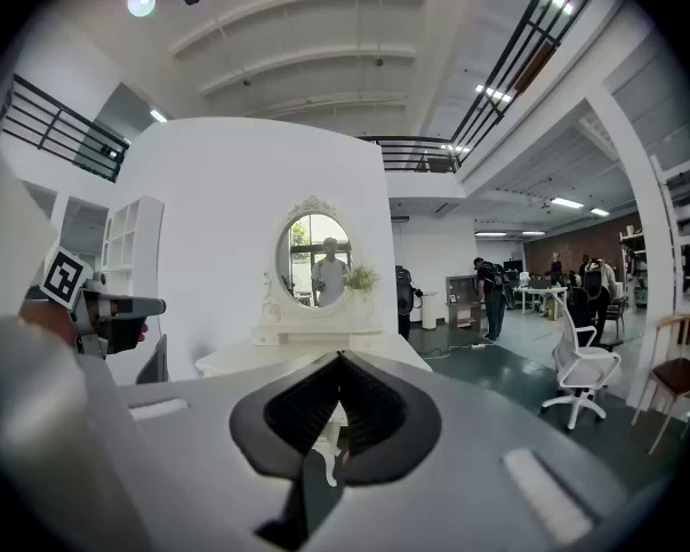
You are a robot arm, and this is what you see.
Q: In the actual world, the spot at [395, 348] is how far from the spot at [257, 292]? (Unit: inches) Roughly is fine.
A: 37 inches
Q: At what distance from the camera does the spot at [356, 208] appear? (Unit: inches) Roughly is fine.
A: 43 inches
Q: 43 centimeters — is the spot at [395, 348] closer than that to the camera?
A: no
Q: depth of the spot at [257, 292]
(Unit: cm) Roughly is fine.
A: 111 centimeters
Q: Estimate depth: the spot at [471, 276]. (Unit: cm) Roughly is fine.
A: 400 centimeters
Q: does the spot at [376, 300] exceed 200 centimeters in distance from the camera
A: no
